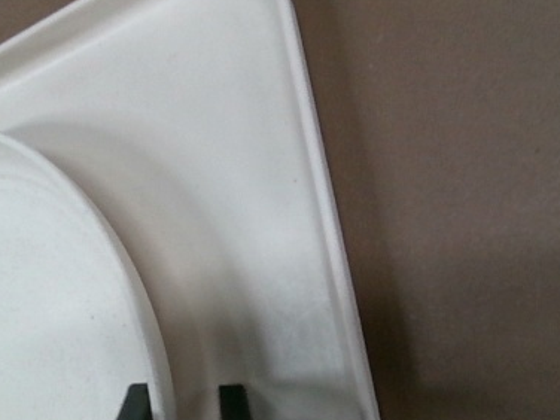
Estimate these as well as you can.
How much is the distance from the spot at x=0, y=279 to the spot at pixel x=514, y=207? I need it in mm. ~175 millimetres
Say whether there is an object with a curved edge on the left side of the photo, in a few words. Yes, there is.
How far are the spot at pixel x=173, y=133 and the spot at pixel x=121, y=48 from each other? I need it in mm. ~40 millimetres
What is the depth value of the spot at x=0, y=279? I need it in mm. ~208 millimetres
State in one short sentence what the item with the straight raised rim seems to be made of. It seems to be made of smooth, hard plastic.
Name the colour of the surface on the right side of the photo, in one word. Brown
